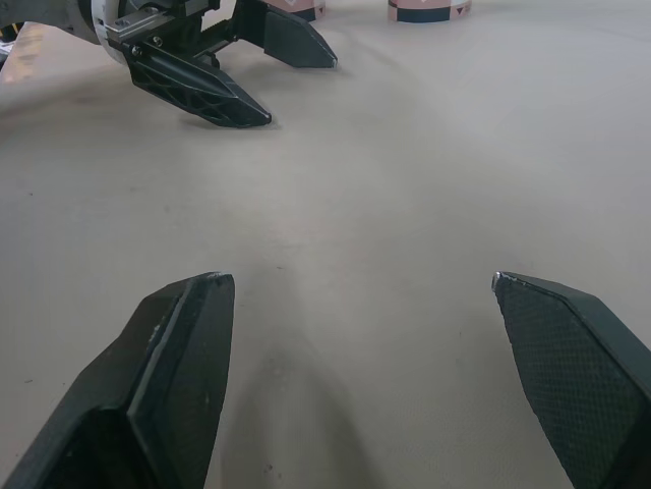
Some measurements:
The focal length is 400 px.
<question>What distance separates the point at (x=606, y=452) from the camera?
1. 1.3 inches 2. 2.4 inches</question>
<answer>2.</answer>
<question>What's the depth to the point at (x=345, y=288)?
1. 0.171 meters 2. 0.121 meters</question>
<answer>2.</answer>
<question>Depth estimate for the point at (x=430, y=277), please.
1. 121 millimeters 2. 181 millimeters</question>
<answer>1.</answer>
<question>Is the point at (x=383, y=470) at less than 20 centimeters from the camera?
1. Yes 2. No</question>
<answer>1.</answer>
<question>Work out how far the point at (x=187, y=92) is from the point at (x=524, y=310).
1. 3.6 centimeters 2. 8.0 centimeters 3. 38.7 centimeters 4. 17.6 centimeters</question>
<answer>4.</answer>
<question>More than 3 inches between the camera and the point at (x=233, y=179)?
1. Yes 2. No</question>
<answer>1.</answer>
